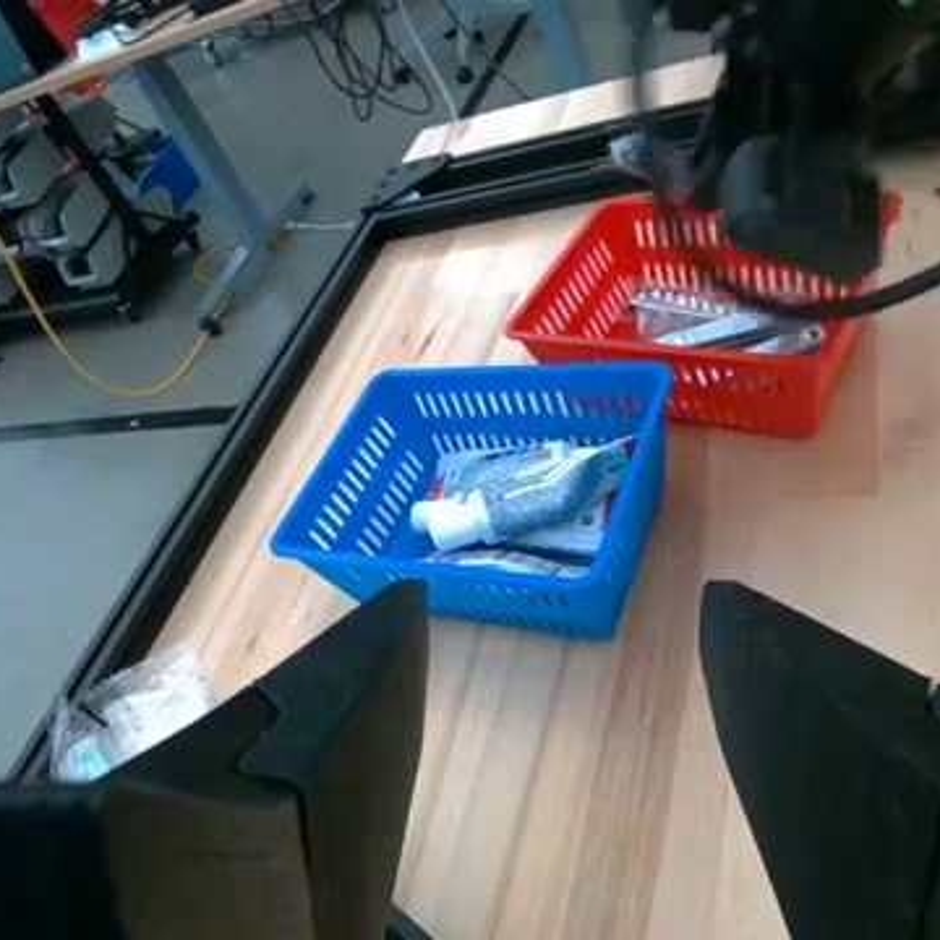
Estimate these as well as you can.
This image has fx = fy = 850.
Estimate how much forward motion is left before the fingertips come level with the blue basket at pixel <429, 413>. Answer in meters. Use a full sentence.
The along-axis distance from the fingertips to the blue basket at pixel <429, 413> works out to 0.31 meters.
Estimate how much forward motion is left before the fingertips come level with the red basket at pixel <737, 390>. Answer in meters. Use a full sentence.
The along-axis distance from the fingertips to the red basket at pixel <737, 390> works out to 0.25 meters.
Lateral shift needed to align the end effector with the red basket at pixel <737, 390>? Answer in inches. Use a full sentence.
For the fingers to line up with the red basket at pixel <737, 390>, the hand should shift 4 inches to the right.
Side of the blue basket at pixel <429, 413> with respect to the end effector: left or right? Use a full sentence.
To reach the blue basket at pixel <429, 413>, the hand has to go left.
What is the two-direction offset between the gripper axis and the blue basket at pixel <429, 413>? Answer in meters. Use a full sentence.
Aligning the claw with the blue basket at pixel <429, 413> in the gripper's own frame takes 0.04 meters to the left and 0.06 meters down.
